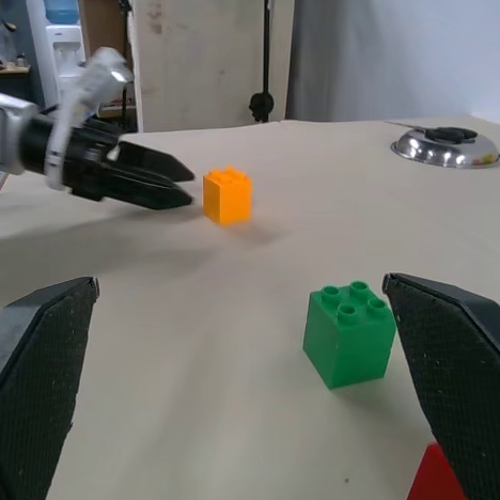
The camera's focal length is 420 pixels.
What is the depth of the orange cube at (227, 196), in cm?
37.6
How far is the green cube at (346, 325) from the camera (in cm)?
21.4
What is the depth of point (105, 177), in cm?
33.0
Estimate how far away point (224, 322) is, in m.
0.26
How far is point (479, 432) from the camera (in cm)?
6.8
